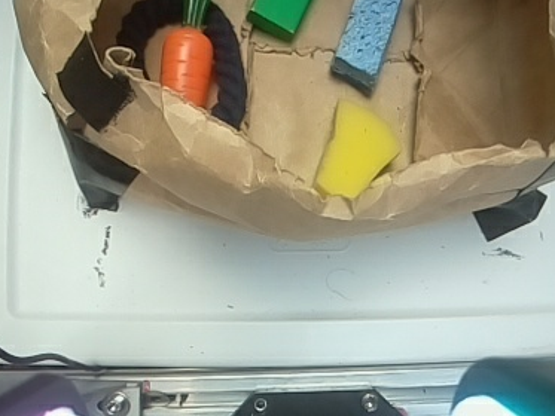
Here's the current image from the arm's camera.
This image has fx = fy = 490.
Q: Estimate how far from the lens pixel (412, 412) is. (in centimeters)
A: Relative to the camera, pixel (412, 412) sits at a depth of 27.4 centimeters.
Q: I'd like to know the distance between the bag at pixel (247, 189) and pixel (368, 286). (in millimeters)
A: The segment joining the bag at pixel (247, 189) and pixel (368, 286) has a length of 140 millimeters.
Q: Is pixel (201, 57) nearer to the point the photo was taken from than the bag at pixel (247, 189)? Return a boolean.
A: False
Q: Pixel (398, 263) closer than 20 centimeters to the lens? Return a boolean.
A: False
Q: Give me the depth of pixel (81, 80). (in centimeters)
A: Pixel (81, 80) has a depth from the camera of 17.6 centimeters.
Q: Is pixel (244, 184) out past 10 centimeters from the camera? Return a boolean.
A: True
